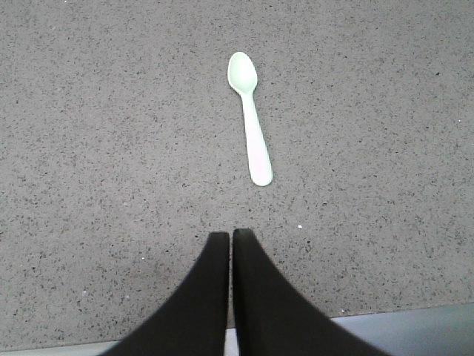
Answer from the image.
the spoon left/right from fingers (m; count right as positive) = 0.027
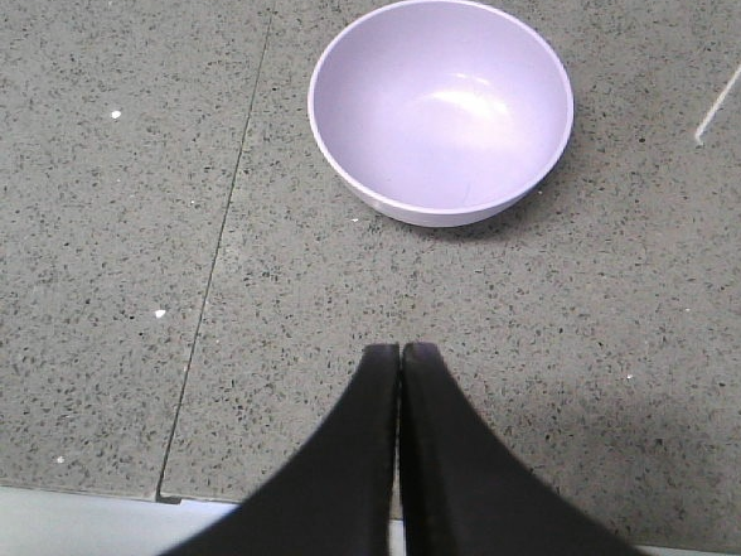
the bowl left/right from fingers (m; positive means right) = 0.025
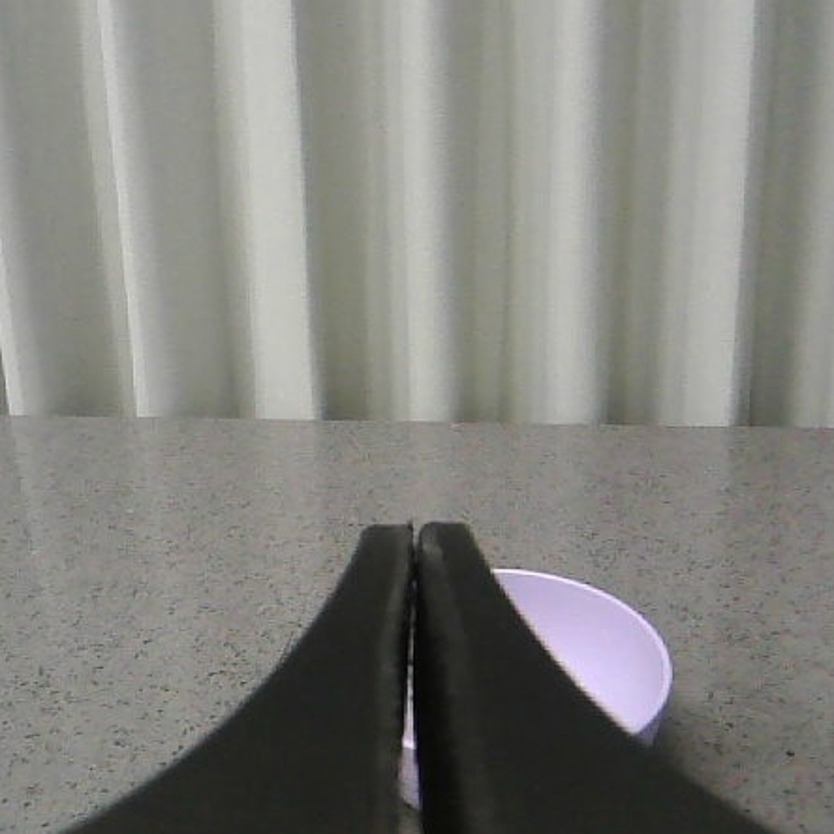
the round lavender plastic bowl left/right from fingers (m; count right as positive) = 0.077
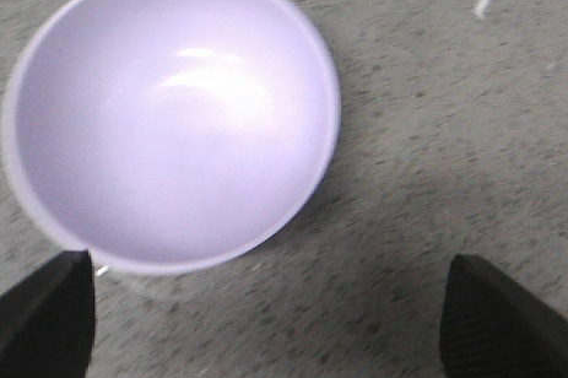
the bowl left/right from fingers (m; count right as positive) = -0.048
